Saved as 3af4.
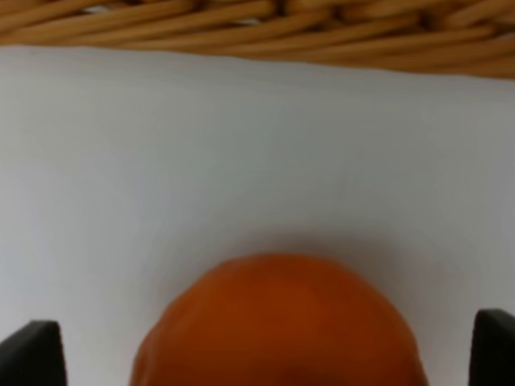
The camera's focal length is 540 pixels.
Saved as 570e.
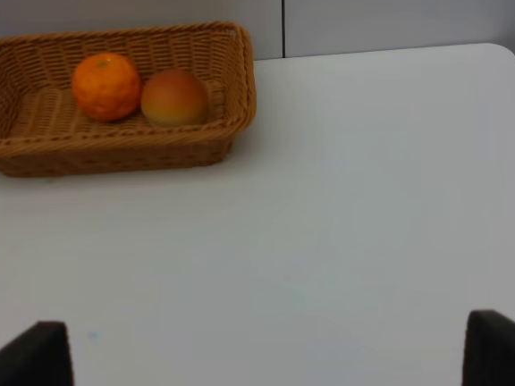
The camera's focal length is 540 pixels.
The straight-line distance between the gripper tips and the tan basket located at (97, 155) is 16.9 inches.
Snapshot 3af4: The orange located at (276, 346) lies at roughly 4.6 inches from the camera.
